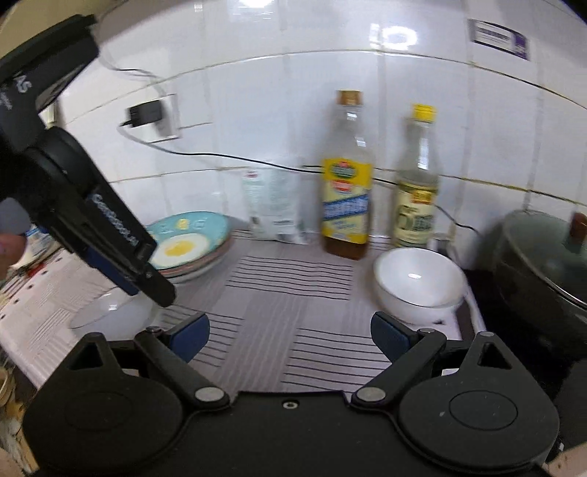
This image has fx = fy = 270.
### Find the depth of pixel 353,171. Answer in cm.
38.1 cm.

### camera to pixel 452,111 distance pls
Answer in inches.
13.9 in.

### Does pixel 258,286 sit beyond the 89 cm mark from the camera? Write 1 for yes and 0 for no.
0

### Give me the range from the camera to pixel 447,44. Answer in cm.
28.9 cm.

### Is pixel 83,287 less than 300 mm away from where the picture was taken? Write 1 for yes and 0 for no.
0

